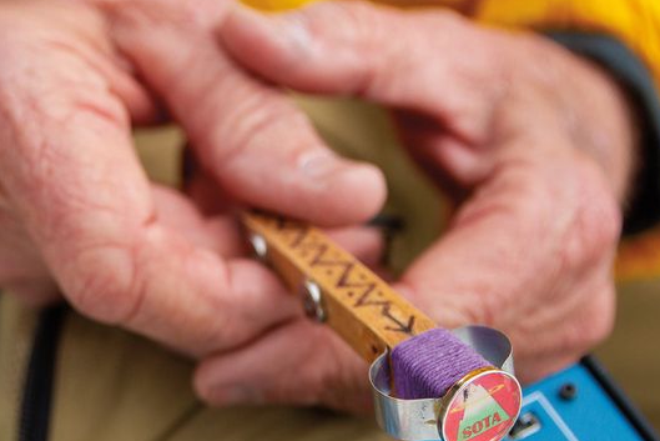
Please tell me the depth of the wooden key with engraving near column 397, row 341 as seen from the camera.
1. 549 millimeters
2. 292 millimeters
2.

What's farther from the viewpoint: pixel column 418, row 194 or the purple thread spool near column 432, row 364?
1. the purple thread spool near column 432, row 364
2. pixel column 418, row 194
2.

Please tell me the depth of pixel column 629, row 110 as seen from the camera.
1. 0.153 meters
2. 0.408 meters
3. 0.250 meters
2.

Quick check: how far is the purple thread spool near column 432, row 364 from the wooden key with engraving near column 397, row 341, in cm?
1.5 centimeters.

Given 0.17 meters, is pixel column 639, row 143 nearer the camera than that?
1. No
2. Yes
1.

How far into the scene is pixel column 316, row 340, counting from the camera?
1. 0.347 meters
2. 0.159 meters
1.

